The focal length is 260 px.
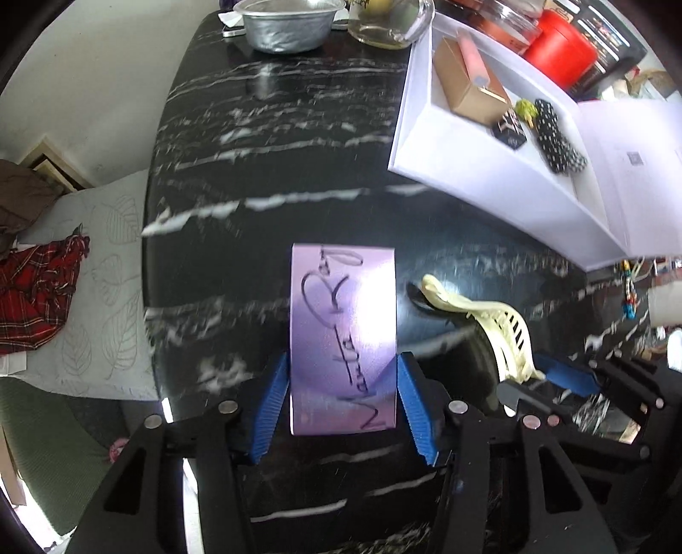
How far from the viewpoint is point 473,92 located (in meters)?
0.139

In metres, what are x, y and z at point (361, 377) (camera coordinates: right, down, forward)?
(0.009, 0.039, 0.111)

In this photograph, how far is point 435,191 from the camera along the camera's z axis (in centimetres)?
15.7

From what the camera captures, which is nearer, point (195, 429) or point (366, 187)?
point (195, 429)

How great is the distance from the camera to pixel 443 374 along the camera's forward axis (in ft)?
0.451

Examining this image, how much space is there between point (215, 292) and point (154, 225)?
6.2cm

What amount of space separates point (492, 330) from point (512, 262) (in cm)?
6.0

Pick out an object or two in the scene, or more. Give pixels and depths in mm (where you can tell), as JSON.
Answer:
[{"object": "glass jug", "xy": [383, 21]}, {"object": "red container", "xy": [559, 46]}, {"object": "metal bowl", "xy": [290, 21]}, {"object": "hair clip", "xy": [498, 323], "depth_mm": 131}]

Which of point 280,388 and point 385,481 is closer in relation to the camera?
point 280,388

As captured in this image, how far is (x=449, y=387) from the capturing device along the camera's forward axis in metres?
0.137

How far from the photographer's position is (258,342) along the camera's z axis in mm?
126

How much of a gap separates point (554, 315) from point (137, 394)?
612mm

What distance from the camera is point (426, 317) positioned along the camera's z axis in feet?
0.464

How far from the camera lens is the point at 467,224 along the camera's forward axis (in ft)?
0.514

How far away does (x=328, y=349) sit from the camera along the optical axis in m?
0.112

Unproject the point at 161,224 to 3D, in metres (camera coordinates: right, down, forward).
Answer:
(-0.107, -0.038, 0.128)

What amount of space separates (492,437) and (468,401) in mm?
84

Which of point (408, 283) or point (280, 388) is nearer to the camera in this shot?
point (280, 388)
